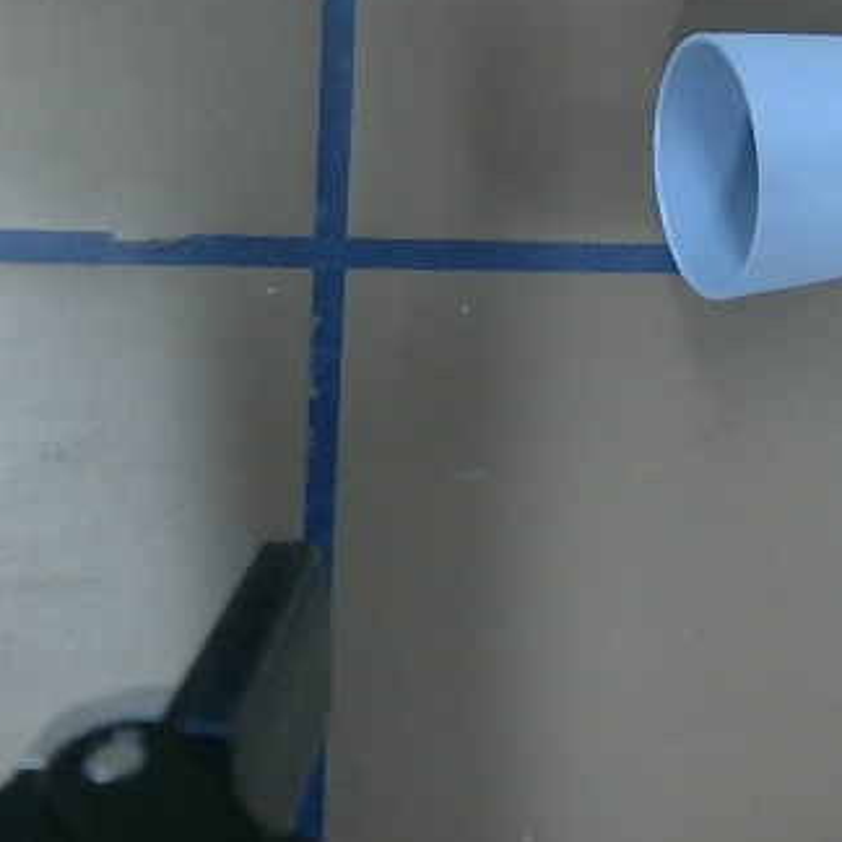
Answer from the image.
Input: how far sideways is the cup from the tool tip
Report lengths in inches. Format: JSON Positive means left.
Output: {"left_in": -1.8}
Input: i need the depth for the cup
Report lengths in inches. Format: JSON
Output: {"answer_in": 13.2}
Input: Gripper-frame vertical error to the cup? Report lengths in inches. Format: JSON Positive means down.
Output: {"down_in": -1.3}
